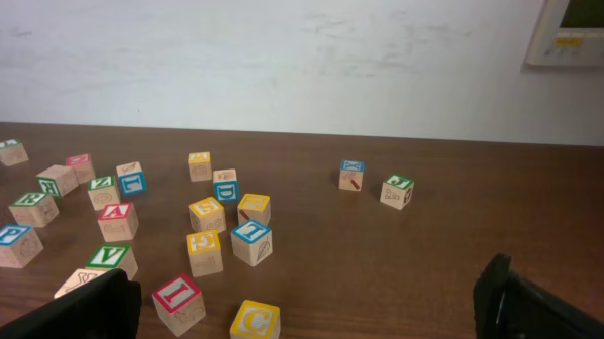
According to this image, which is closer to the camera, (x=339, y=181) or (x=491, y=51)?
(x=339, y=181)

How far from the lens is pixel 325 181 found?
1.569 ft

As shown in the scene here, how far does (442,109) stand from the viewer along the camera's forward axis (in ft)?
1.936

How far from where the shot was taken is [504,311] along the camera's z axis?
83mm

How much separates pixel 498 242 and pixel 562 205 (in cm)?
14.4

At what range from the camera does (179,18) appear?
0.538 m

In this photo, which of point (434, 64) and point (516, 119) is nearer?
point (434, 64)

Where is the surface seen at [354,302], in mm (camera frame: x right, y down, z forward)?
(47, 119, 295)

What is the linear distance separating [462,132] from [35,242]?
653 mm

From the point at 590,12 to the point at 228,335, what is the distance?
2.128ft

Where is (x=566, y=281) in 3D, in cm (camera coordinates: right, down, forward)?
(25.6, 10.9, 32.3)

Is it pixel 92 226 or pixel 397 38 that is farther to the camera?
pixel 397 38

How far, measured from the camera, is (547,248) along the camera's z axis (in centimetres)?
36.4

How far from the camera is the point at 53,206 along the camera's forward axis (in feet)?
1.261

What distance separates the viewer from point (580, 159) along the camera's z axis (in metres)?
0.558

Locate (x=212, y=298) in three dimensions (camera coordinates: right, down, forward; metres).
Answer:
(-0.081, 0.117, 0.294)

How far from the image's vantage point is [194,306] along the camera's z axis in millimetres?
262

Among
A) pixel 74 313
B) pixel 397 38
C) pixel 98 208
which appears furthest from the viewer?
pixel 397 38

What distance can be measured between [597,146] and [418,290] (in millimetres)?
538

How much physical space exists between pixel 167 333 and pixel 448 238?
30.3cm

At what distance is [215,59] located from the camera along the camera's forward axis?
56.7cm

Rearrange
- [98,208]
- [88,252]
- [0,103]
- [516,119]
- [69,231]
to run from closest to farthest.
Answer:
[88,252] < [69,231] < [98,208] < [516,119] < [0,103]

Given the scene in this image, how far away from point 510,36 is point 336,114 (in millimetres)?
298
